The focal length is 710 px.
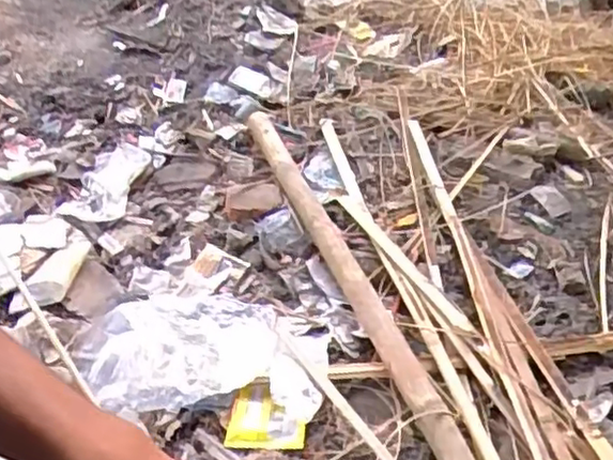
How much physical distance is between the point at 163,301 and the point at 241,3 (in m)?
0.824

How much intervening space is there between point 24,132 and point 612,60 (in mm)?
1206

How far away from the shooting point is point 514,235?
1168mm

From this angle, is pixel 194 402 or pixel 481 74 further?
pixel 481 74

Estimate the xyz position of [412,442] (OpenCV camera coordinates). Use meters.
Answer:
(0.135, 0.270, 0.906)

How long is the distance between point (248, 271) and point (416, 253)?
0.267 m

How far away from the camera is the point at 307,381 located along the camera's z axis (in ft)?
3.129

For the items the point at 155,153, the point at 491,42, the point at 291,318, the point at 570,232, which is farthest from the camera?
the point at 491,42

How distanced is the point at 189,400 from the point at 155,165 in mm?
494

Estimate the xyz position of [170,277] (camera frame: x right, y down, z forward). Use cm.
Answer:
(-21.2, 7.4, 111.5)

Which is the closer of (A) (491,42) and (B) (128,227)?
(B) (128,227)

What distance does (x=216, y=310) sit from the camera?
1.066 meters

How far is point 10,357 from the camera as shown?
1.424 ft

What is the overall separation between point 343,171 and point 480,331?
0.410m

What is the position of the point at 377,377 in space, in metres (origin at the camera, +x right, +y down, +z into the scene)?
(0.095, 0.197, 0.954)

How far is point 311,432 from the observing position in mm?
928

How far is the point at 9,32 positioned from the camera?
1523 mm

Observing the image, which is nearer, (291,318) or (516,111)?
(291,318)

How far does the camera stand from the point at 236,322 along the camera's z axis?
1.045 metres

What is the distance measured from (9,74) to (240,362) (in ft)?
2.783

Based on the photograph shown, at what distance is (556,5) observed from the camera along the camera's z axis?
5.365 feet

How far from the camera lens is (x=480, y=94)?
1365 mm

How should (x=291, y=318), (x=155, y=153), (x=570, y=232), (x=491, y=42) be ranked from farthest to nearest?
(x=491, y=42) > (x=155, y=153) > (x=570, y=232) > (x=291, y=318)
